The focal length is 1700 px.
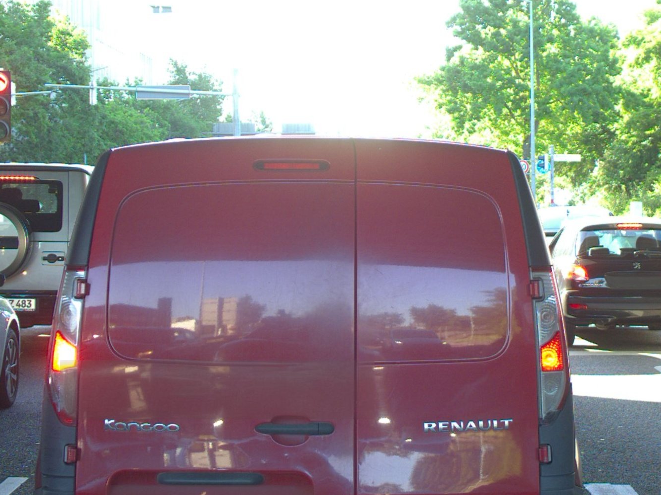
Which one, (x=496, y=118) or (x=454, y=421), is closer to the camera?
(x=454, y=421)

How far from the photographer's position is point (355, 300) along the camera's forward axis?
506 cm

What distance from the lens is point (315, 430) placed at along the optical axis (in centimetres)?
507

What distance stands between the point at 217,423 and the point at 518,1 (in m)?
70.0

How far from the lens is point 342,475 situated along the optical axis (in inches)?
199

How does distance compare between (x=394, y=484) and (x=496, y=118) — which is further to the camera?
(x=496, y=118)

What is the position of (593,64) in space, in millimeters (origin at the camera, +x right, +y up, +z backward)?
(11032, 7632, -70863)

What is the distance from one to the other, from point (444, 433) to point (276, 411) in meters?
0.51

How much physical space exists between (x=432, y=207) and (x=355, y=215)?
0.78ft

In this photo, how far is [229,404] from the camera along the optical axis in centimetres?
509

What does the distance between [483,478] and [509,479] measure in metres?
0.08

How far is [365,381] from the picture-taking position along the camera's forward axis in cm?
506

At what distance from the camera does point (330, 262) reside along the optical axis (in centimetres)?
510

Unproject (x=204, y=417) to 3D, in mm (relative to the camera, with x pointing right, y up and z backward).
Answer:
(-379, -509, -5118)

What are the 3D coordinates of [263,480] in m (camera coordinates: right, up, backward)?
(-0.20, -0.69, -5.05)

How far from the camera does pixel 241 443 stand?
16.6 feet

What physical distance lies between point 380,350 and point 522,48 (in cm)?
6862

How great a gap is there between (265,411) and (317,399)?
161mm

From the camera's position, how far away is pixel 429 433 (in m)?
5.06

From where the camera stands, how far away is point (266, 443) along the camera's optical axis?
5077 mm
